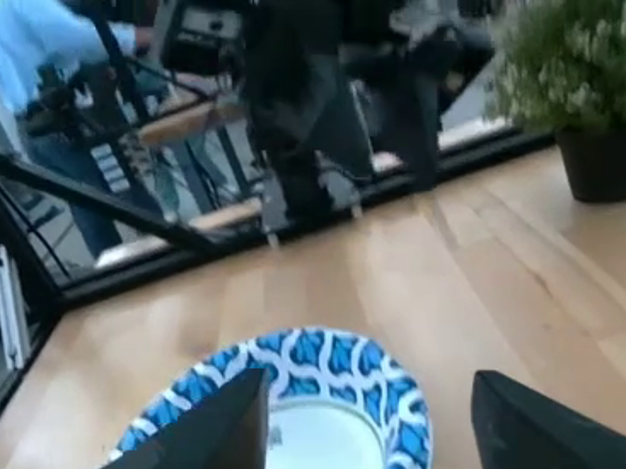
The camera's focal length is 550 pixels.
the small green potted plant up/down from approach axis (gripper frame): up by 8.6 cm
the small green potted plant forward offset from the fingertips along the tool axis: 35.5 cm
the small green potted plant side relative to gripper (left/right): right
